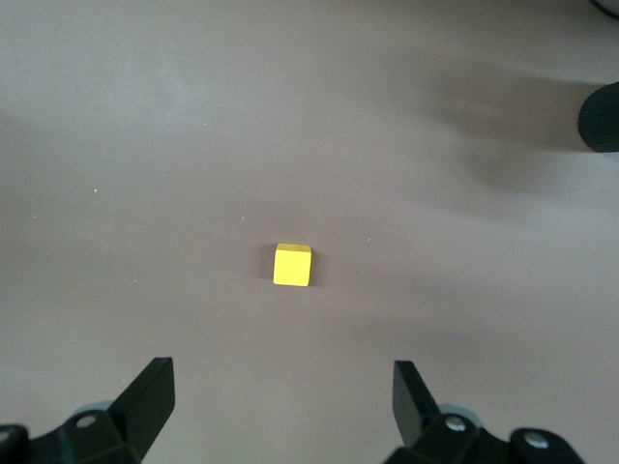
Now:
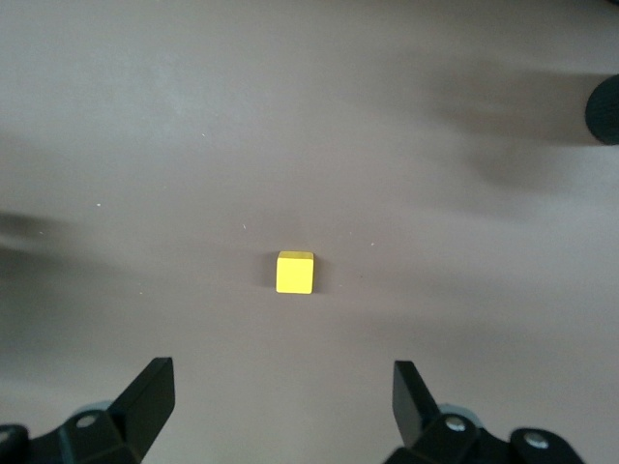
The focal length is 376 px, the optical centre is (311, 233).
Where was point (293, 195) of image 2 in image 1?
[293, 188]
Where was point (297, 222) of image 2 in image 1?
[296, 215]
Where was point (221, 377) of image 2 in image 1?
[214, 367]
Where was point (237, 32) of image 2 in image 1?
[243, 23]
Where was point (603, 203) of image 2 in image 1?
[591, 208]
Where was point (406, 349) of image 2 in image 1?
[398, 344]
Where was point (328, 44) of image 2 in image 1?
[333, 40]
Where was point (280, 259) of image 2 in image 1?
[278, 251]
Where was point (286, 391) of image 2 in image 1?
[278, 382]
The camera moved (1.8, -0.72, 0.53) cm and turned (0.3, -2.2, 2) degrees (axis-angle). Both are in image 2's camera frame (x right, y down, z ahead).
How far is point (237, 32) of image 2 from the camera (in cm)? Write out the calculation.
Match in image 1: (243, 23)
Lens distortion: small
Without the rotation = (243, 23) rotated by (-0.3, 2.2, -2) degrees = (251, 29)
Parallax in x = 251 - 237 = 14 px
Pixels from centre = 251 - 311 = -60 px
Depth = (focal length × move right - pixels from centre × move ahead) / parallax = (376 × 1.8 - (-60) × 0.53) / 14 = (676.8 - (-31.8)) / 14 = 708.6 / 14 = 50.6 cm
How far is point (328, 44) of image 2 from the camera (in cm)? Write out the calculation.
Match in image 1: (333, 40)
Lens distortion: small
Without the rotation = (333, 40) rotated by (-0.3, 2.2, -2) degrees = (341, 41)
Parallax in x = 341 - 328 = 13 px
Pixels from centre = 341 - 311 = 30 px
Depth = (focal length × move right - pixels from centre × move ahead) / parallax = (376 × 1.8 - 30 × 0.53) / 13 = (676.8 - 15.9) / 13 = 660.9 / 13 = 50.8 cm
